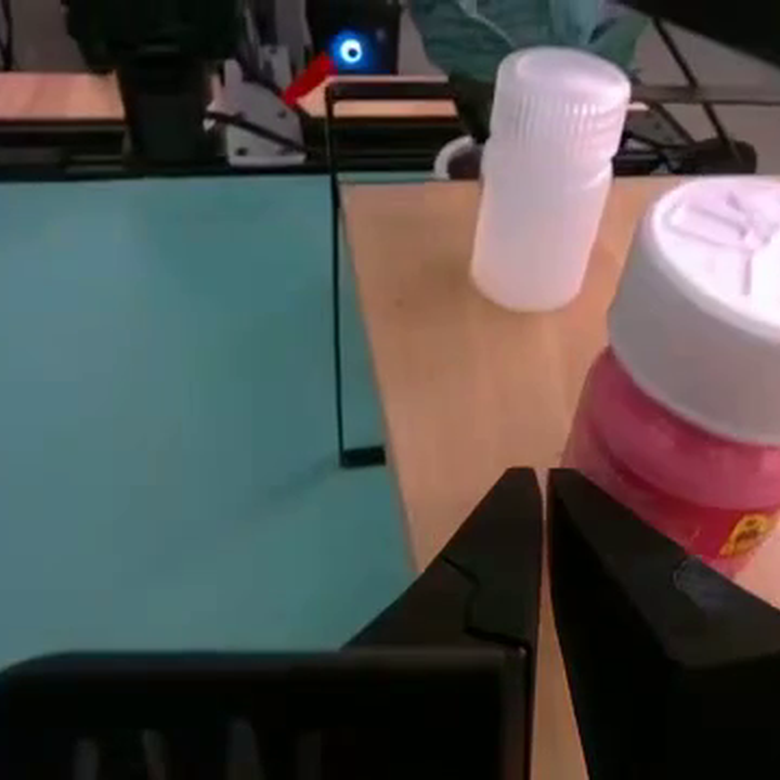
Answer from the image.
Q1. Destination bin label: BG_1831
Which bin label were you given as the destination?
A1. BG_1831

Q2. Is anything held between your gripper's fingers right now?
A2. No, nothing appears to be held

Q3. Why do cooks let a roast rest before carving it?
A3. Resting helps the meat keep more of its juices when it is cut.

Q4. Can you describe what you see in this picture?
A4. Black gripper fingers reach over a light wooden surface with a translucent white bottle and a white-capped pink container, next to a teal surface with dark equipment and a glowing blue light behind it.

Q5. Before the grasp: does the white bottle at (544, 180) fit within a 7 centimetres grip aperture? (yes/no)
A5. yes

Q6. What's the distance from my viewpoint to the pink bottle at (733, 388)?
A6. 9.8 centimetres or so.

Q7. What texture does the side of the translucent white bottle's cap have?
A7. It has fine vertical ridges running around it.

